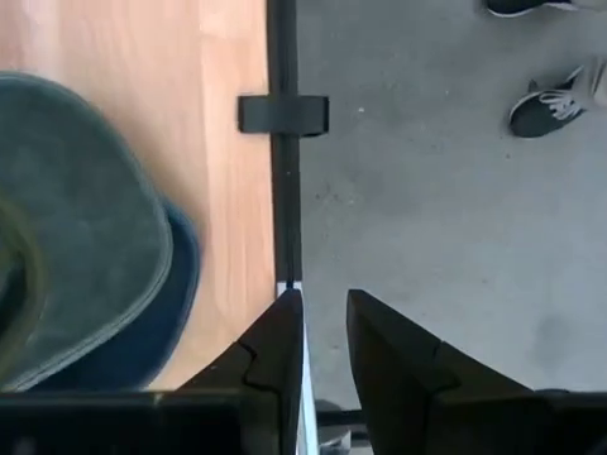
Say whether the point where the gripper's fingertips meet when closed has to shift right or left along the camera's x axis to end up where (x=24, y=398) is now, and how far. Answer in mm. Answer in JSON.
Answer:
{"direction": "left", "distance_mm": 29}

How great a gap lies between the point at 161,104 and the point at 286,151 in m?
0.090

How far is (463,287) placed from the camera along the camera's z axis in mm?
1218

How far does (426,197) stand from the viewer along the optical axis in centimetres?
116.0

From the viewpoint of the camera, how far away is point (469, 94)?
3.686 ft

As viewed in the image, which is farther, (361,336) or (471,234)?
(471,234)

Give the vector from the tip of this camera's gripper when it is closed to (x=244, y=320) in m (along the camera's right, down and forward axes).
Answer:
(-0.048, 0.048, 0.190)

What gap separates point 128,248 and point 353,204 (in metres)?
0.926

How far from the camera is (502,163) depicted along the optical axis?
3.827 feet

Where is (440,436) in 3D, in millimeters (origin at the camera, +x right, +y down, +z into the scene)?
(19, 29, 56)

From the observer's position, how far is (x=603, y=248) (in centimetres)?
123.4

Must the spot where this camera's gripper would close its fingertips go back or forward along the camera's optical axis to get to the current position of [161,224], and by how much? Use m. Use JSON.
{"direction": "forward", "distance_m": 0.125}

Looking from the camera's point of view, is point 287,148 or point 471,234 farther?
point 471,234

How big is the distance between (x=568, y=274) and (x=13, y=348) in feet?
4.573

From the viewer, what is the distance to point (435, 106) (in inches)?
44.12

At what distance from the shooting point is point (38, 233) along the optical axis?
9.27 inches

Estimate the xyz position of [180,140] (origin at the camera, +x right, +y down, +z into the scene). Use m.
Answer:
(-0.085, -0.059, 0.277)

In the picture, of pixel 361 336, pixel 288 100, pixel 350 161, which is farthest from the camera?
pixel 350 161

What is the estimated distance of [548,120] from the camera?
1.121m

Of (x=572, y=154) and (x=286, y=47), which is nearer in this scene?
(x=286, y=47)

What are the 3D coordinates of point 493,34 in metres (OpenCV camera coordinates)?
(0.499, -0.507, 1.098)

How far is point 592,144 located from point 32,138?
1360 millimetres

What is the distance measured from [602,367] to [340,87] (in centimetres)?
117.6

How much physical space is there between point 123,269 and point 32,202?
0.068 m

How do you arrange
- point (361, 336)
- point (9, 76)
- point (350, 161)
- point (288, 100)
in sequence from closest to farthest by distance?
point (361, 336)
point (9, 76)
point (288, 100)
point (350, 161)

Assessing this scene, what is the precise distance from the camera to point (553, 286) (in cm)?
124.4

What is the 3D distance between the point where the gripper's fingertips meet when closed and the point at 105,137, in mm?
184
